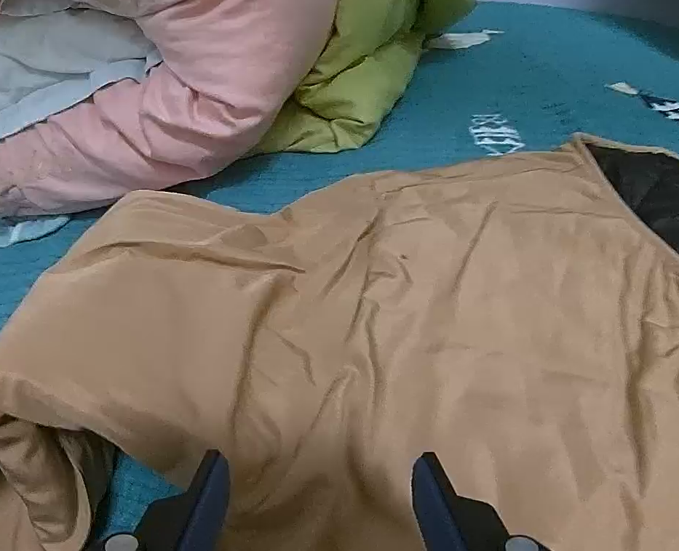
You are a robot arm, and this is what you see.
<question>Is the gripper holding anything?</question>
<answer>No, its jaws are open and empty.</answer>
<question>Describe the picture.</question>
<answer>A tan garment with a dark lining lies spread on a teal cover, with pink, green and pale blue bedding bunched behind it and two open gripper fingers in front.</answer>
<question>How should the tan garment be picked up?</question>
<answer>Pinch a raised fold of the fabric and lift slowly so it doesn't snag or drag the cover beneath.</answer>
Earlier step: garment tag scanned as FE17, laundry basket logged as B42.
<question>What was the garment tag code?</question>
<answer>The garment tag was scanned as FE17.</answer>
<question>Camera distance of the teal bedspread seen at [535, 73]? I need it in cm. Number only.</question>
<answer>45.7</answer>
